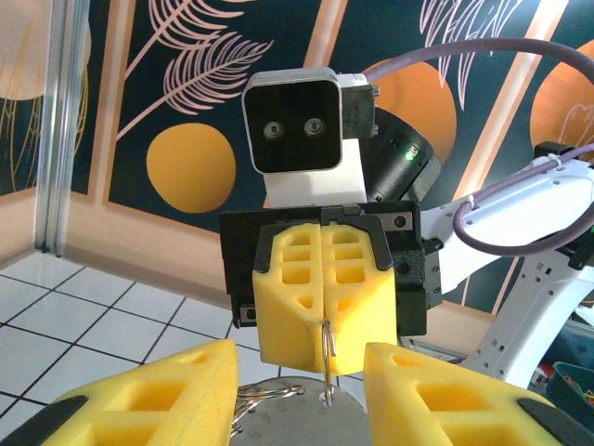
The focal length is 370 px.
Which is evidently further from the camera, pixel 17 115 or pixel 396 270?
pixel 17 115

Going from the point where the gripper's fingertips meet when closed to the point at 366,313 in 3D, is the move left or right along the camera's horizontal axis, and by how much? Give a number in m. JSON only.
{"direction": "right", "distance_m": 0.021}

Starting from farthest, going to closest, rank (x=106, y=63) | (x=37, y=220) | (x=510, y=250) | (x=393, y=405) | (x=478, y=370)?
(x=37, y=220), (x=106, y=63), (x=478, y=370), (x=510, y=250), (x=393, y=405)

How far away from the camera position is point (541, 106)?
658 mm

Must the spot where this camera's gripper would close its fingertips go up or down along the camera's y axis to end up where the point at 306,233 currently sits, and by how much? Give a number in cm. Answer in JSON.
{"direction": "up", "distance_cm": 3.1}

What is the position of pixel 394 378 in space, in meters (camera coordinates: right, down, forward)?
(0.019, 0.030, 0.071)

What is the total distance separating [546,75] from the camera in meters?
0.641

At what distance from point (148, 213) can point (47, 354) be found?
1.082 feet

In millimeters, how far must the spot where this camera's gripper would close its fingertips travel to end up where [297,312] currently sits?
21

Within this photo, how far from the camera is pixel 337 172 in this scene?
18.5 cm

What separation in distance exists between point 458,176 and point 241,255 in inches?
24.84

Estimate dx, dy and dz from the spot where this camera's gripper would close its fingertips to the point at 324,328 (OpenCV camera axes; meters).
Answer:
(0.007, -0.004, 0.013)

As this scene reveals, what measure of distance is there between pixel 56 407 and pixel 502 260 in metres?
0.832

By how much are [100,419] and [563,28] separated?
32.48 inches

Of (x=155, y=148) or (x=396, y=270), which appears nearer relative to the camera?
(x=396, y=270)

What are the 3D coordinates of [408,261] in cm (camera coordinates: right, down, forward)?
(5.7, 1.8, 18.4)

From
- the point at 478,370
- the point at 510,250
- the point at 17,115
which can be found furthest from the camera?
the point at 17,115

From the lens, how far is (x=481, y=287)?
771 mm

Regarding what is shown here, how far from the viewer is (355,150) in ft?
0.593

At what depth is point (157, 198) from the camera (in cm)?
74.1

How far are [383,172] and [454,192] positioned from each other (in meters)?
0.531

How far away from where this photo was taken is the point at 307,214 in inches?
7.09

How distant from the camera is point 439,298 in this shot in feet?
1.007

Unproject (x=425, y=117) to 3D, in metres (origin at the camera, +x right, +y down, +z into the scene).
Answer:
(0.240, -0.197, 0.672)

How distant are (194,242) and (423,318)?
64.3cm

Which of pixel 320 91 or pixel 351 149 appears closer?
pixel 320 91

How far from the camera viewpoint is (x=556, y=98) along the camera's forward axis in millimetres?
652
